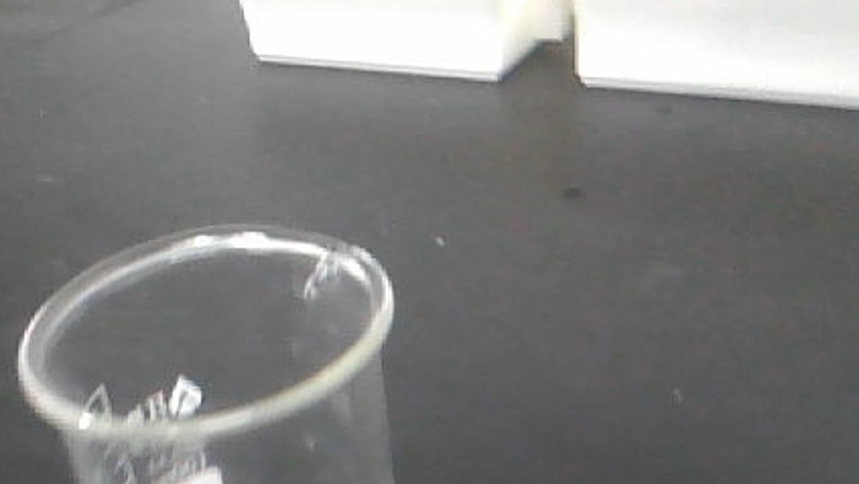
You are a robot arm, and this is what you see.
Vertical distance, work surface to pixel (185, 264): 7.3 centimetres
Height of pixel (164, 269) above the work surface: 7.3 centimetres
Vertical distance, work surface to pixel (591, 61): 1.8 centimetres
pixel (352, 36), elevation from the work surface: 2.2 centimetres
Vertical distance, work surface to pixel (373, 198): 0.0 centimetres
